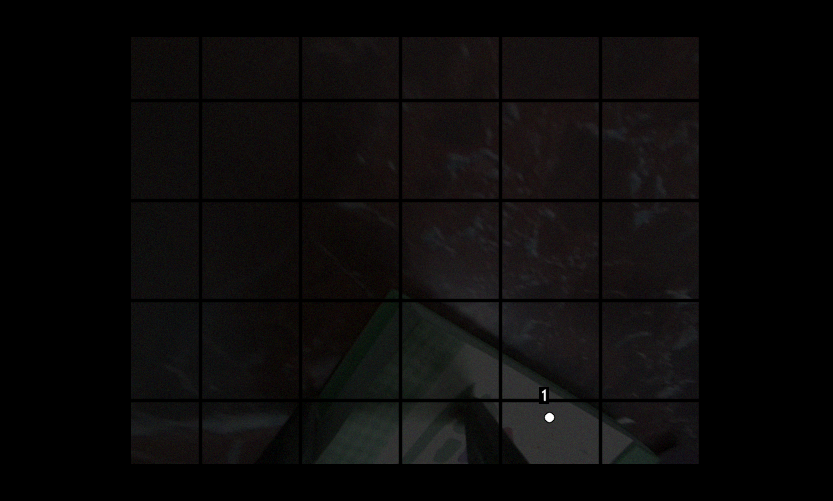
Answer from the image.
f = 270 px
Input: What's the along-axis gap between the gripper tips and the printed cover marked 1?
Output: About 0.5 cm along the axis.
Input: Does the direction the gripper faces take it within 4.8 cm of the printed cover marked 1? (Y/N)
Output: N
